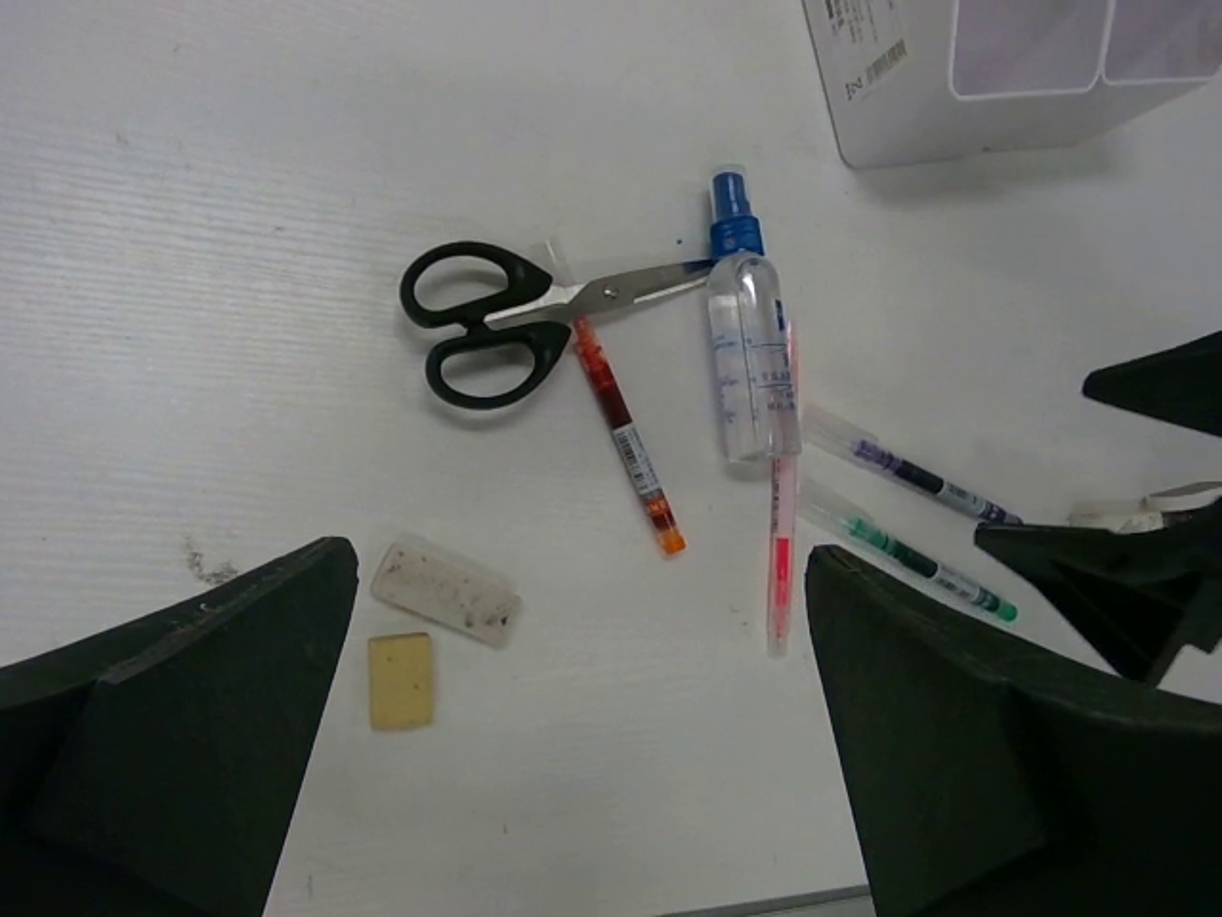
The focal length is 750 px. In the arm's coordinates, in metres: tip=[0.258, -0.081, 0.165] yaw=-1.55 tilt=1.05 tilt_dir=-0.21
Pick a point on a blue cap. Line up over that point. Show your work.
Blue cap: pixel (736, 228)
Going straight down, the gripper lands at: (445, 558)
Offset right in the picture ≈ 0.117 m
Offset up in the picture ≈ 0.144 m
Picture right, in the arm's axes = (cos(yaw), sin(yaw)) = (cos(-1.55), sin(-1.55)) = (0.021, -1.000)
Picture up, in the arm's axes = (-sin(yaw), cos(yaw)) = (1.000, 0.021)
Move = offset right × picture right + offset up × picture up = 0.117 × (0.021, -1.000) + 0.144 × (1.000, 0.021) = (0.146, -0.114) m
New position = tip + move = (0.258, -0.081) + (0.146, -0.114) = (0.404, -0.195) m
Length of the move = √(0.146² + (-0.114)²) = 0.185 m
Lined up before moving (within 0.02 m)? 0.185 ≥ 0.02, so no
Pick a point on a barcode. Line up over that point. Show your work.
Barcode: pixel (631, 447)
Going straight down, the gripper lands at: (445, 558)
Offset right in the picture ≈ 0.075 m
Offset up in the picture ≈ 0.046 m
Picture right, in the arm's axes = (cos(yaw), sin(yaw)) = (cos(-1.55), sin(-1.55)) = (0.021, -1.000)
Picture up, in the arm's axes = (-sin(yaw), cos(yaw)) = (1.000, 0.021)
Move = offset right × picture right + offset up × picture up = 0.075 × (0.021, -1.000) + 0.046 × (1.000, 0.021) = (0.048, -0.074) m
New position = tip + move = (0.258, -0.081) + (0.048, -0.074) = (0.306, -0.155) m
Length of the move = √(0.048² + (-0.074)²) = 0.088 m
Lined up before moving (within 0.02 m)? 0.088 ≥ 0.02, so no
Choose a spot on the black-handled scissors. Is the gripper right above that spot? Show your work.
Black-handled scissors: pixel (531, 295)
Going straight down, the gripper lands at: (445, 558)
Offset right in the picture ≈ 0.028 m
Offset up in the picture ≈ 0.103 m
Picture right, in the arm's axes = (cos(yaw), sin(yaw)) = (cos(-1.55), sin(-1.55)) = (0.021, -1.000)
Picture up, in the arm's axes = (-sin(yaw), cos(yaw)) = (1.000, 0.021)
Move = offset right × picture right + offset up × picture up = 0.028 × (0.021, -1.000) + 0.103 × (1.000, 0.021) = (0.104, -0.026) m
New position = tip + move = (0.258, -0.081) + (0.104, -0.026) = (0.362, -0.107) m
Length of the move = √(0.104² + (-0.026)²) = 0.107 m
Lined up (within 0.02 m)? 0.107 ≥ 0.02, so no
